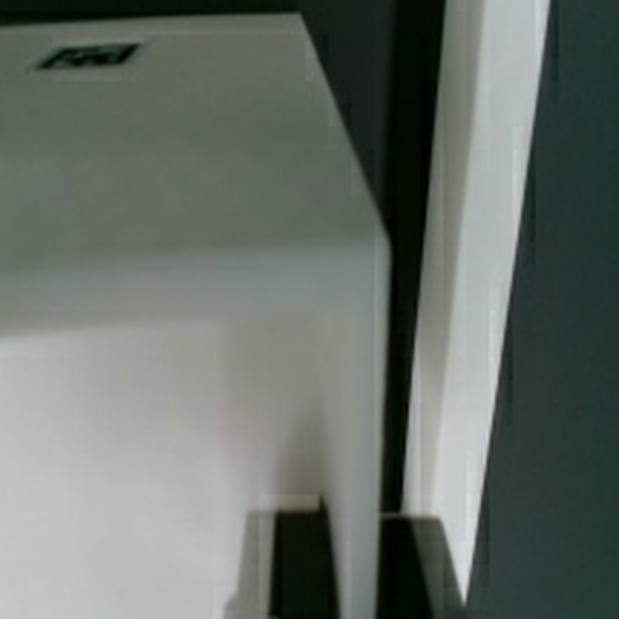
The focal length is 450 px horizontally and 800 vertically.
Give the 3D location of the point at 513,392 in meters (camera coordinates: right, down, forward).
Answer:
(0.093, 0.021, 0.209)

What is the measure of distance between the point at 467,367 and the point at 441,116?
0.053 meters

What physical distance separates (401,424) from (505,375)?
0.158ft

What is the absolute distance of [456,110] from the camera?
6.16 inches

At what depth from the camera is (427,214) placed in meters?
0.182

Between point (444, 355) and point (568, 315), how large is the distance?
0.247 ft

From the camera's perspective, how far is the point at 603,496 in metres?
0.231

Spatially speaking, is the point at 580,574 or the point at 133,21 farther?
the point at 580,574

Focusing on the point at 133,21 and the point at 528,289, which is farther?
the point at 528,289

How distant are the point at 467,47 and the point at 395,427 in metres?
0.098

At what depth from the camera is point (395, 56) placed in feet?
0.543

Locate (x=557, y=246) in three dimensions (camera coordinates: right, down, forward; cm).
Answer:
(10.5, -1.5, 19.3)

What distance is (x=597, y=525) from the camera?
0.773 ft

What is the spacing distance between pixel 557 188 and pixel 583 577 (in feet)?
0.428

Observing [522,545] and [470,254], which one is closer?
[470,254]

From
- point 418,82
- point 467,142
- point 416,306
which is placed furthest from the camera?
point 416,306

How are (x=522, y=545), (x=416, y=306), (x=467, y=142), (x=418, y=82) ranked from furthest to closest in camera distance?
(x=522, y=545), (x=416, y=306), (x=418, y=82), (x=467, y=142)

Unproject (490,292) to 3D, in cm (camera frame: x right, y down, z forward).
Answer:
(6.3, -0.3, 15.9)

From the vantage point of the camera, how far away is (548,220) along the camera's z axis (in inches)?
7.45

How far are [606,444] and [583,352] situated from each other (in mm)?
37

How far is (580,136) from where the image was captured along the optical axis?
182mm

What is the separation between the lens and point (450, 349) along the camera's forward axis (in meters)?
0.163

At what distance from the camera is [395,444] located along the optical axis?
208mm
